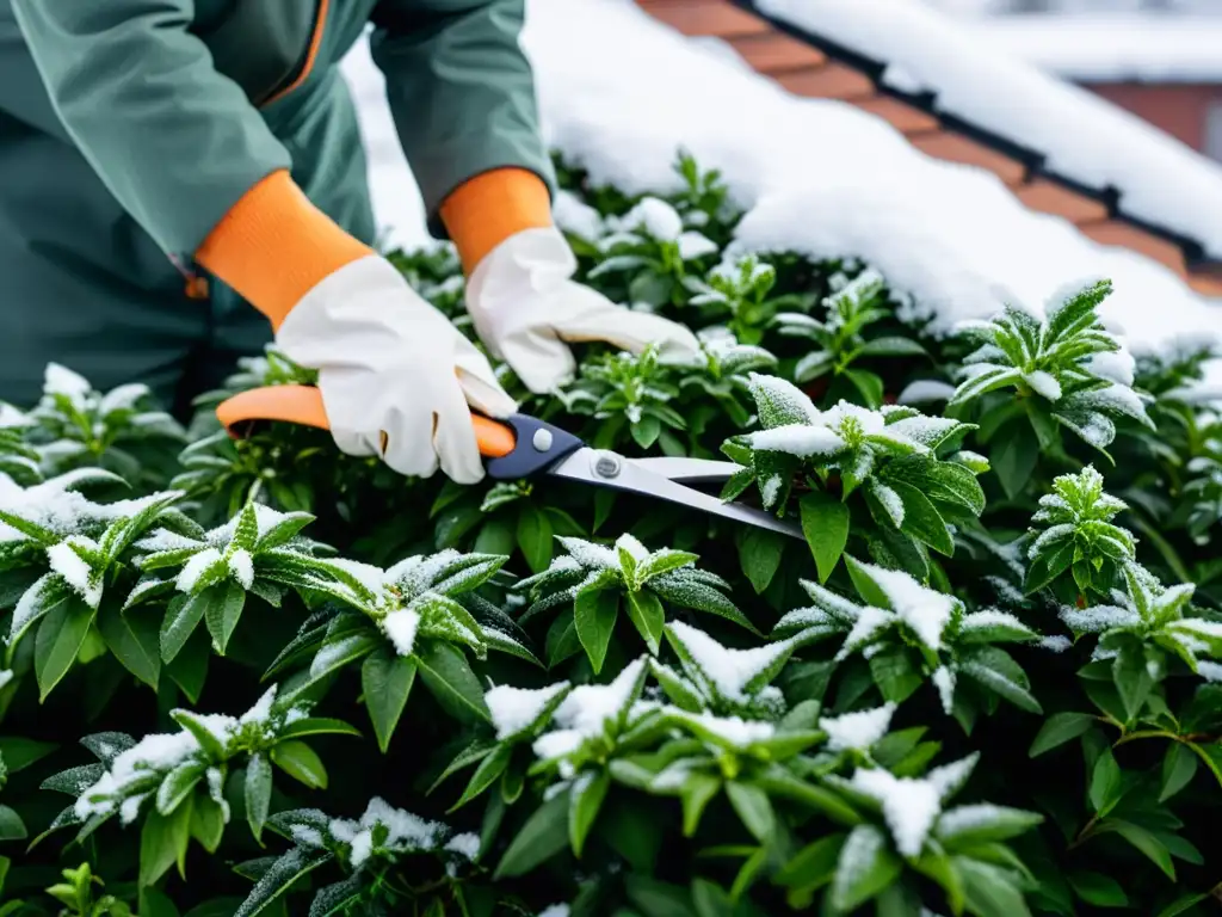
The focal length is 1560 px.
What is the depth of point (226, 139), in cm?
83.8
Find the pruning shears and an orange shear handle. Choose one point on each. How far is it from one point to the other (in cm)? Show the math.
Pruning shears: pixel (535, 454), depth ≈ 78.5 cm
Orange shear handle: pixel (314, 414), depth ≈ 82.9 cm
Gap in the image plane ≈ 12.1 cm
Depth gap = 82.9 − 78.5 = 4.4 cm
Total distance = √(gap in the image plane² + depth gap²) = √(12.1² + 4.4²) = 12.9 cm
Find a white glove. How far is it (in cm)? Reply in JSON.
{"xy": [394, 370], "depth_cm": 81.9}
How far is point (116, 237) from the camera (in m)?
1.044
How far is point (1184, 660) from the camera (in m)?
0.672
